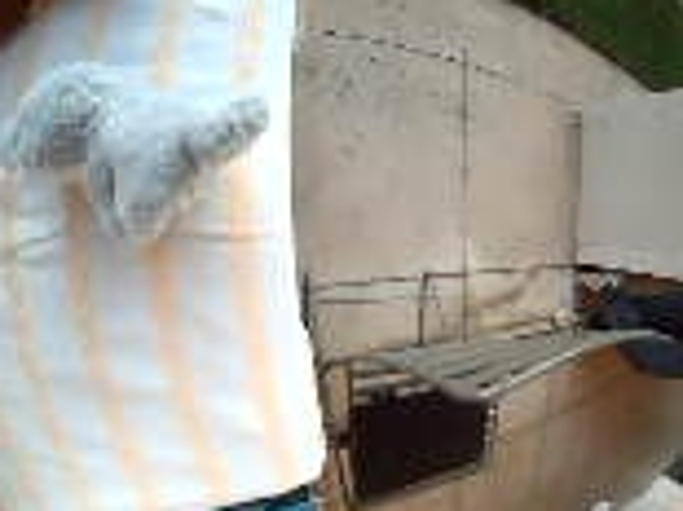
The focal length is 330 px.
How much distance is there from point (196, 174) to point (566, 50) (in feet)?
6.017

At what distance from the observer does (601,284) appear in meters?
1.135

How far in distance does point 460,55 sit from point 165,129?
1273 millimetres

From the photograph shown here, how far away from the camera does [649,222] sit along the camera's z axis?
0.942 metres

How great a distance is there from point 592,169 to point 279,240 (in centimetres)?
154.9

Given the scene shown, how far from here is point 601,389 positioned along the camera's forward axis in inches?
58.94

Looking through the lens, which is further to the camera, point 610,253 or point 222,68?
point 610,253

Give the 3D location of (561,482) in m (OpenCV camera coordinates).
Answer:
(1.322, 1.436, 1.471)

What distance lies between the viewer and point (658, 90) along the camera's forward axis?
1452mm

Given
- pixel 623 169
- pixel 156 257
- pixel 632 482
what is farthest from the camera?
pixel 632 482

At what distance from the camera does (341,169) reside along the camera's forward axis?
102.6 centimetres

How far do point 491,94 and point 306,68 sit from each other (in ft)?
2.301

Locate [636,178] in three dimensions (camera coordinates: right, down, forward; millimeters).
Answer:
(1161, -367, 994)

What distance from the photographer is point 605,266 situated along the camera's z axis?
1.149 meters

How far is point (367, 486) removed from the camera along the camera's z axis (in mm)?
609

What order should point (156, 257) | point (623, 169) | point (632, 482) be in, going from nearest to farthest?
point (156, 257)
point (623, 169)
point (632, 482)

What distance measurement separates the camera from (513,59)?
1.171 metres

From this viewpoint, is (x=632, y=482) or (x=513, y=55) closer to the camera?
(x=513, y=55)

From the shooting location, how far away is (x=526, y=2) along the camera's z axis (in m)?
1.173

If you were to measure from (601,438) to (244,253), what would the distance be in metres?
2.529

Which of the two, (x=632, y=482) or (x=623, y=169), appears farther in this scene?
(x=632, y=482)

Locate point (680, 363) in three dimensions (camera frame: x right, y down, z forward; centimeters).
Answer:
(113.5, 34.4, 70.0)

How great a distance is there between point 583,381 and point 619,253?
0.827 m
